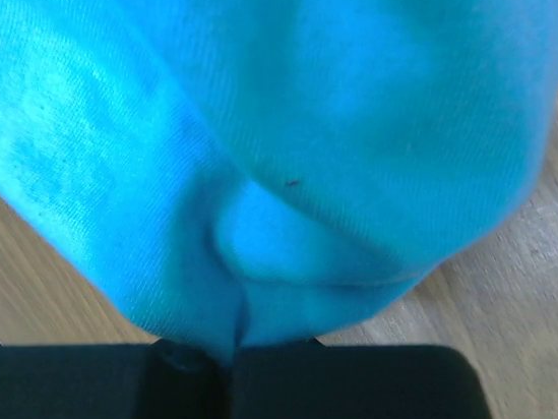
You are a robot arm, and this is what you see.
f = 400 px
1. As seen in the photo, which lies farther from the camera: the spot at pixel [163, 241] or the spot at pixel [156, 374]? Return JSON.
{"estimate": "spot at pixel [163, 241]"}
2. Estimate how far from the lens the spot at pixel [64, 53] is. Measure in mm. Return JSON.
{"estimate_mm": 83}
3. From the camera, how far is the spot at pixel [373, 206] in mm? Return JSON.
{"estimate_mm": 80}
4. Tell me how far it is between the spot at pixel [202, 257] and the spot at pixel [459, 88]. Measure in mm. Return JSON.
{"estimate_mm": 64}
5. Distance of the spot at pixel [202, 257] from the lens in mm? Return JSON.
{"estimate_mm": 79}
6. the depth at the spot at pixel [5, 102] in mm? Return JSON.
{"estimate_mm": 85}
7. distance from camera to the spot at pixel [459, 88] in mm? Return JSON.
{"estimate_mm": 86}
